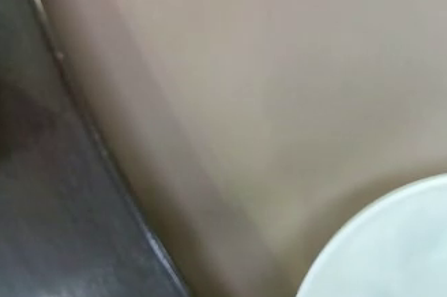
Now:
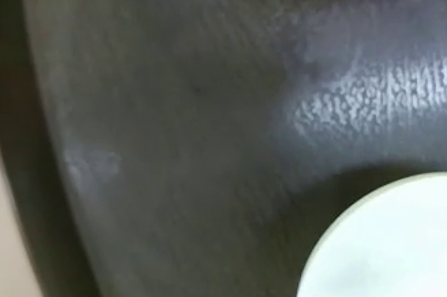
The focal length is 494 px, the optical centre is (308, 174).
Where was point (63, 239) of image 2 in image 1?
out of view
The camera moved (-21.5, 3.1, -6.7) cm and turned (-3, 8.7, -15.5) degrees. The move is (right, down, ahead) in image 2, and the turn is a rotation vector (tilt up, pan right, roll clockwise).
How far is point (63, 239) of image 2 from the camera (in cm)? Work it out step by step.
In image 1: out of view, so can't triangulate
Depth by eye ~ 20.8 cm
